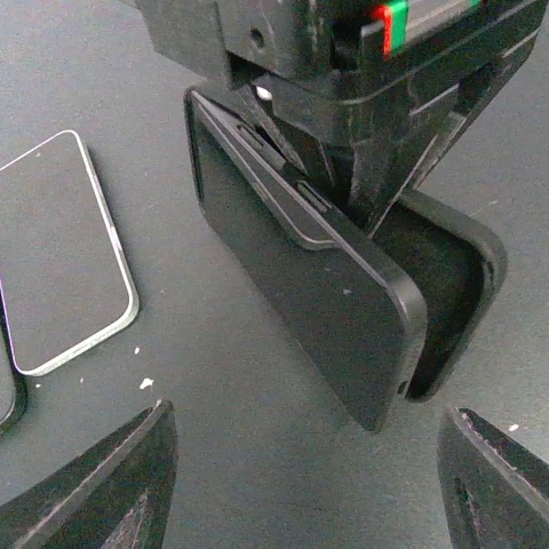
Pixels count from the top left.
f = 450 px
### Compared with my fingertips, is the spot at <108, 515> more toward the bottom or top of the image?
bottom

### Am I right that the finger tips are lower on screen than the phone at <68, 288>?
yes

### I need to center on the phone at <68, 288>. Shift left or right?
left

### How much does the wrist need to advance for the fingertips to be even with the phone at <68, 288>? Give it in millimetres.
136

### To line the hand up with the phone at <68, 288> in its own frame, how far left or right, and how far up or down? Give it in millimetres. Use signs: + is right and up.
-127, -36

